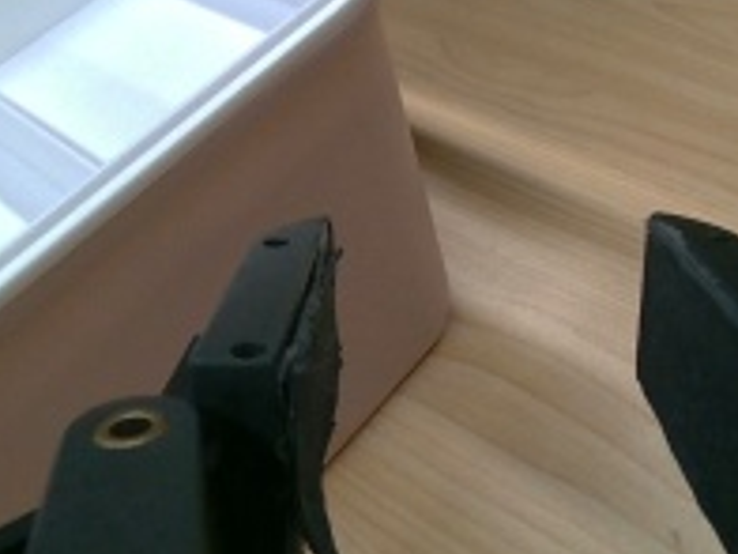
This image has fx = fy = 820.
Tell me how far into the scene the box wall at (193, 261) sits, measured from the camera. Answer in millimetres.
~165 mm
Tell me how far into the scene the point at (1, 152) sits, measured from the camera. Answer in millimetres.
~191 mm
Tell me how far into the scene the point at (705, 537) sits, measured from the camera. Answer in millimetres.
~209 mm
Tell me how far into the scene the point at (250, 322) sits, measured from the camera. Answer in millimetres.
~80 mm
Tell me how far into the scene the point at (276, 167) sits, measured from the camera. Answer in millimetres.
~170 mm
